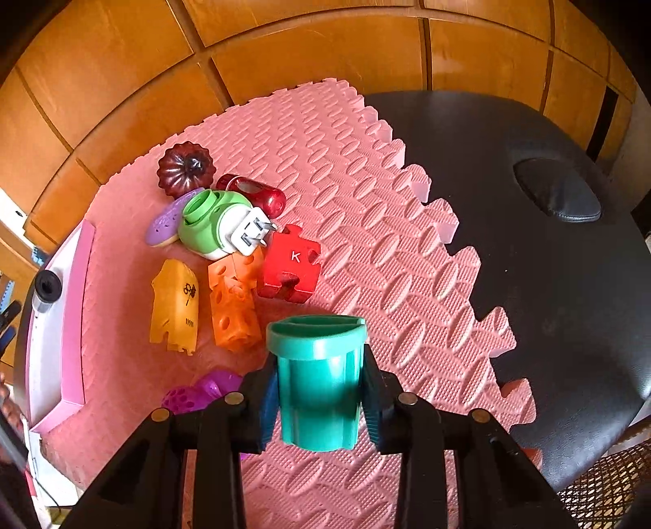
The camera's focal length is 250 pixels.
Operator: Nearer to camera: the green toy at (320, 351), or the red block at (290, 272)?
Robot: It's the green toy.
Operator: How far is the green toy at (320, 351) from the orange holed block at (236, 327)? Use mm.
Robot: Around 63 millimeters.
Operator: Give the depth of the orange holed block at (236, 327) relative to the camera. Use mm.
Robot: Depth: 126 millimeters.
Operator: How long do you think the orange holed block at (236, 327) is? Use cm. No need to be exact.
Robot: I'd say 4 centimeters.
